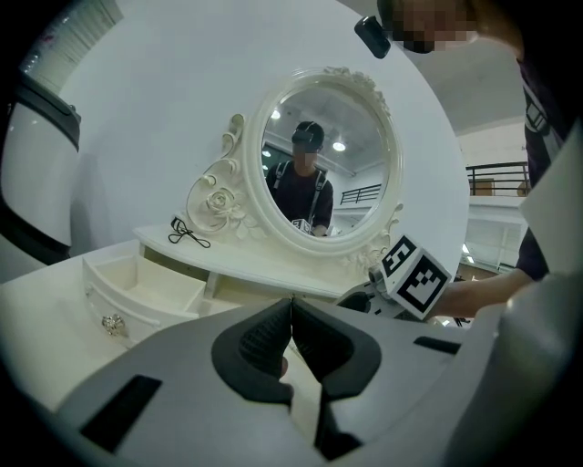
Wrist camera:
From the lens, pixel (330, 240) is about 399 millimeters away.
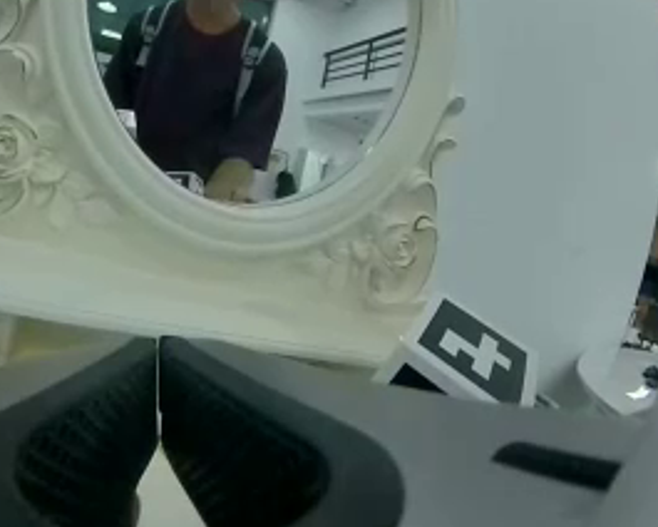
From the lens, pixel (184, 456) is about 100 millimeters away.
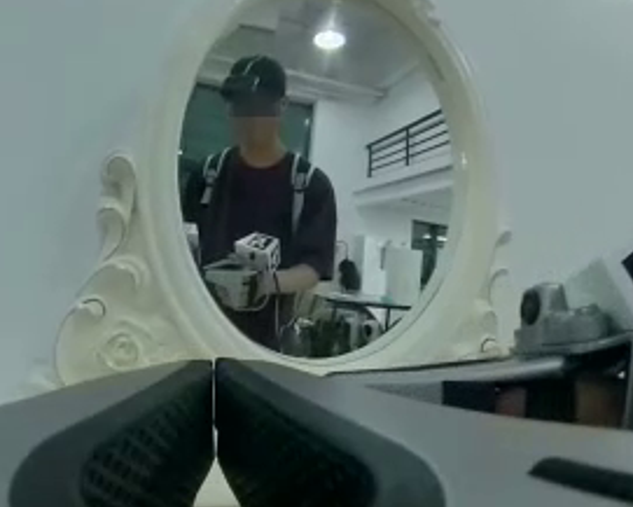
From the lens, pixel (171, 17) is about 378 millimeters away.
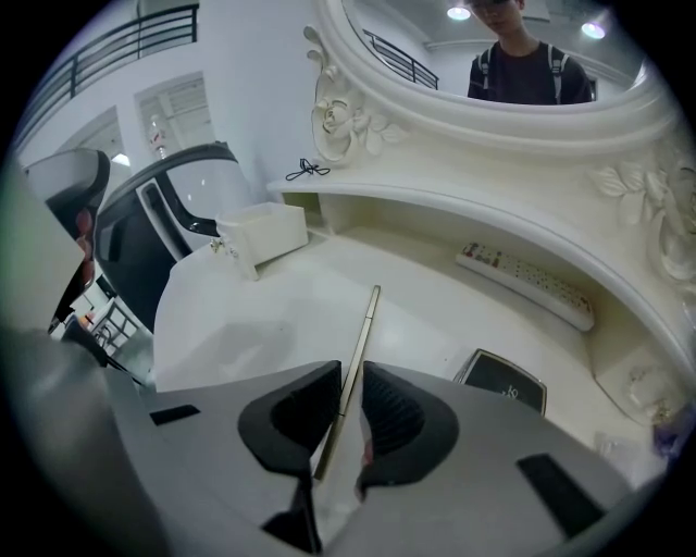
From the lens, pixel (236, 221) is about 268 millimeters away.
